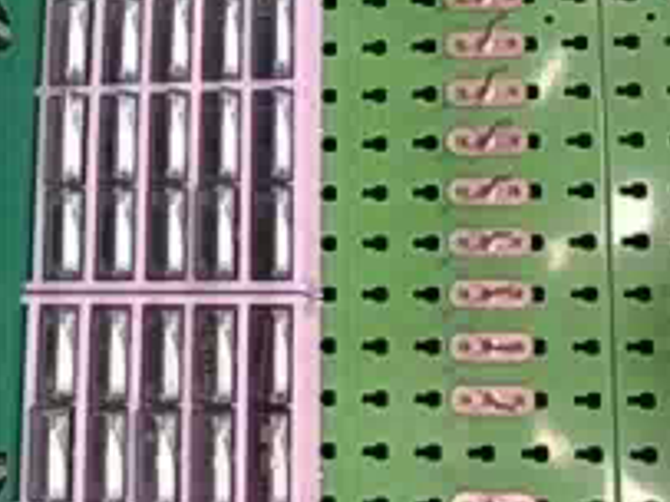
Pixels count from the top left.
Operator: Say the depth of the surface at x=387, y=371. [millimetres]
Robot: Maybe 693 millimetres.
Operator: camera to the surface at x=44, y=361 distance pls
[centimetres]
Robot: Approximately 55.7 centimetres.
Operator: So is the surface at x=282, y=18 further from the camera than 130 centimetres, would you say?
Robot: no
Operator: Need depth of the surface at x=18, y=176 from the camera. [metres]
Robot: The camera is 0.559 metres from the surface at x=18, y=176.
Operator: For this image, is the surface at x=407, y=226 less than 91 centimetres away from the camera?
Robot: yes
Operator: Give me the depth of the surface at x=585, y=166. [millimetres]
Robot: Somewhere near 701 millimetres.
